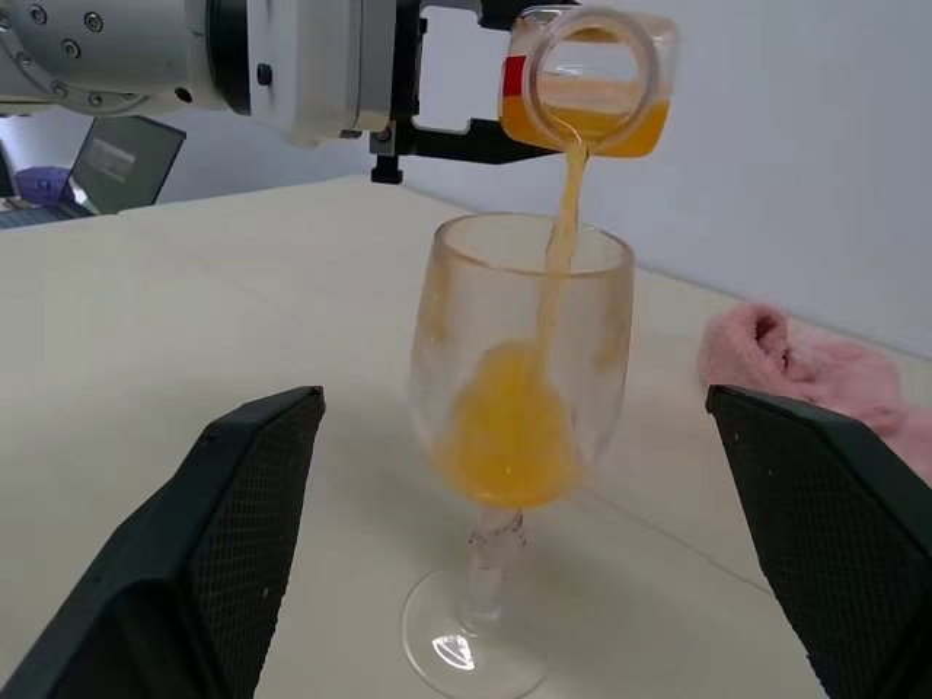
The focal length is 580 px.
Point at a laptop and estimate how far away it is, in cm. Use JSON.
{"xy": [111, 166], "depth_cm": 116.6}
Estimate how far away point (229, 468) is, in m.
0.069
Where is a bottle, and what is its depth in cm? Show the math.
Location: (587, 73)
Edges: (504, 67), (671, 92)
Apparent span = √((671 − 504)² + (92 − 67)²) = 169 px
True span ≈ 5.2 cm
Depth = focal length × true span ÷ apparent span = 580 × 5.2 ÷ 169 = 17.8 cm
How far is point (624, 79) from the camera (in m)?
0.173
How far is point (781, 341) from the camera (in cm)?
37.9
